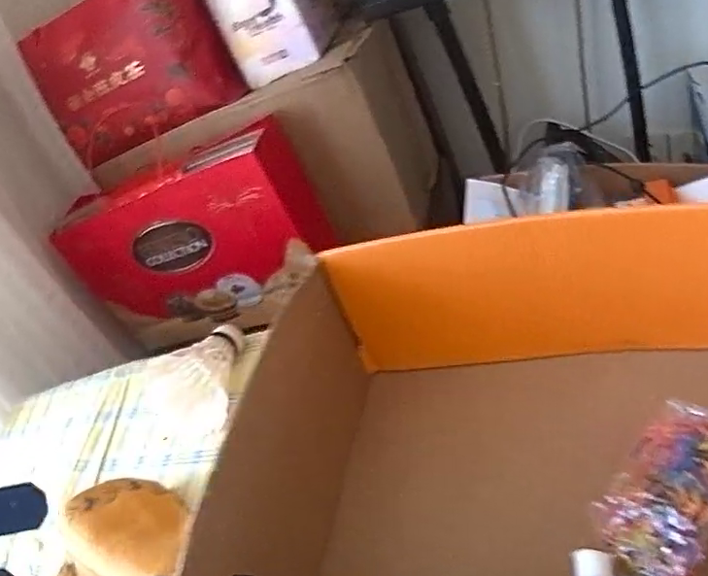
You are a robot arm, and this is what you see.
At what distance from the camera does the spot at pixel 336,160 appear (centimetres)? 70.3
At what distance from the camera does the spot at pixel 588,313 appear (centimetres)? 30.1
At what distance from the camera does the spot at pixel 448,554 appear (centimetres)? 26.3
